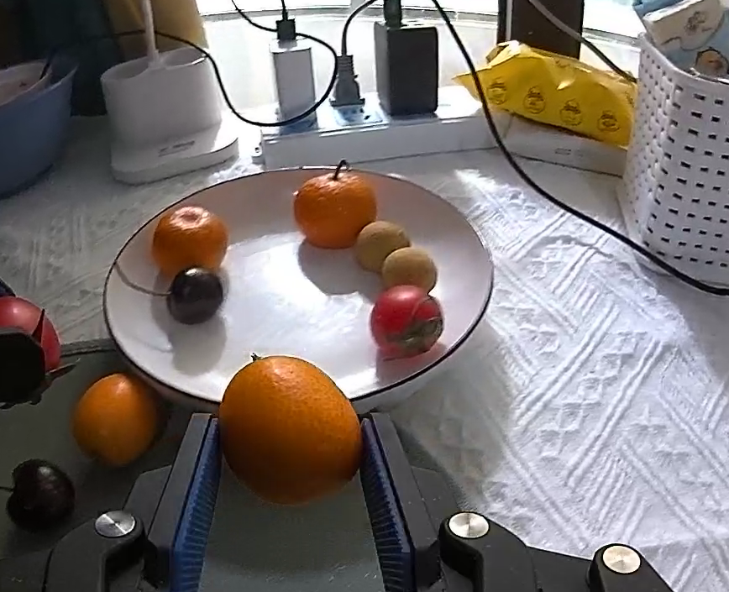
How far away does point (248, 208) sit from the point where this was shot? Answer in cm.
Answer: That's 28.7 cm.
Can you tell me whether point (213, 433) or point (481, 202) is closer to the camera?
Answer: Pretty sure it's point (213, 433).
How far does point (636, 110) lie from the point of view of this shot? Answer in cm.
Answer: Estimated at 27.7 cm.
